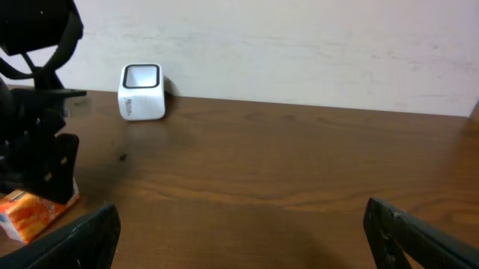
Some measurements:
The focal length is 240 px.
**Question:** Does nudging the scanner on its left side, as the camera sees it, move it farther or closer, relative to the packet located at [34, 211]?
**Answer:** farther

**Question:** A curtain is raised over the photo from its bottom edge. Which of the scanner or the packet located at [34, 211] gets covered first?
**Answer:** the packet

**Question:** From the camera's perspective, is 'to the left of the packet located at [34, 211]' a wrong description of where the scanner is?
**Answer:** yes

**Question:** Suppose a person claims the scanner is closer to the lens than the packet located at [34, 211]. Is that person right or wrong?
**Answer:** wrong

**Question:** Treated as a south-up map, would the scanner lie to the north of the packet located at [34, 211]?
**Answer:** no

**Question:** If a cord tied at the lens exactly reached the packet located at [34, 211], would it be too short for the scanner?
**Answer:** yes

